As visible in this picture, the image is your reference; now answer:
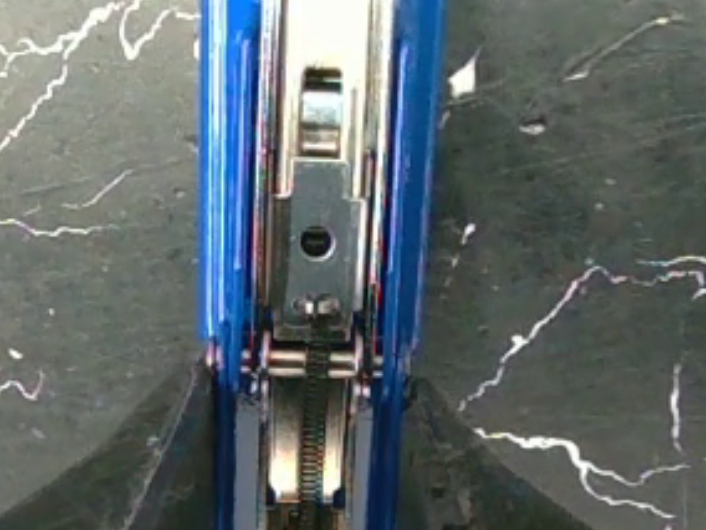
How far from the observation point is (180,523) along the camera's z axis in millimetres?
93

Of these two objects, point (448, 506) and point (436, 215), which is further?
point (436, 215)

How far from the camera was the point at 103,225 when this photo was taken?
0.186 m

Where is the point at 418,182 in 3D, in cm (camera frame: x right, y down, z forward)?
(0.9, -1.1, 14.2)

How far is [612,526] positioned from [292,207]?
3.89 inches

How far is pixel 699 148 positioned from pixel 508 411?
5.5cm

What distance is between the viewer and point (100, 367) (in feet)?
0.637

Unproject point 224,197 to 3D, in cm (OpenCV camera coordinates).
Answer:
(-1.6, -0.9, 13.8)

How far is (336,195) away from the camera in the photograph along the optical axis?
0.134 metres

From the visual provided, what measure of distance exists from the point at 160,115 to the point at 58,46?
0.066ft

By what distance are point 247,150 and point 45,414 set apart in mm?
88

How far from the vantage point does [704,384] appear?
7.31 inches

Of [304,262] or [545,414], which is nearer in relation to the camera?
[304,262]

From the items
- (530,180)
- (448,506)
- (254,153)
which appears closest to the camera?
(448,506)

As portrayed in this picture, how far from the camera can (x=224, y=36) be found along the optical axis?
13.9cm

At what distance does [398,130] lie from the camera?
0.137 metres

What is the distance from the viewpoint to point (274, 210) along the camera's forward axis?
5.26 inches

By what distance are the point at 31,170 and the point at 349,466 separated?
0.083 meters

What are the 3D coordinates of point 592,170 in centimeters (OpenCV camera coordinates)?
(3.9, -1.5, 17.6)

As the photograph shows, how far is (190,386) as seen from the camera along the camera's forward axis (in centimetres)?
13.1

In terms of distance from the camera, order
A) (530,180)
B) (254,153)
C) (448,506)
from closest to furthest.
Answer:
(448,506) → (254,153) → (530,180)

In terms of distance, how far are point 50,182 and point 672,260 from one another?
106mm
